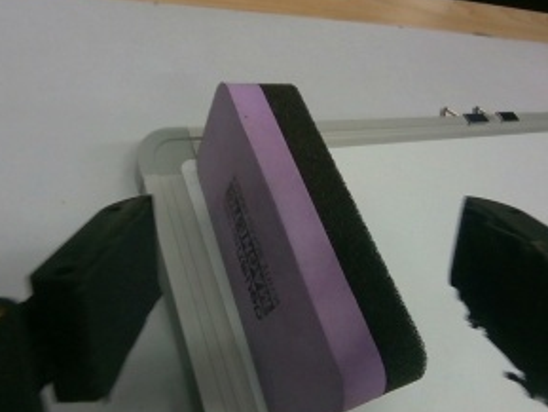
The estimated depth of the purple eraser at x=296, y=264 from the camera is 11 centimetres.
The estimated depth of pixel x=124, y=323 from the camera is 8 centimetres.
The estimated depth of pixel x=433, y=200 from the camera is 22 centimetres.
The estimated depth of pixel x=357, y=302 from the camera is 11 centimetres.
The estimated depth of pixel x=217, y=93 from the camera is 15 centimetres.
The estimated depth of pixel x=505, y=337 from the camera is 8 centimetres.
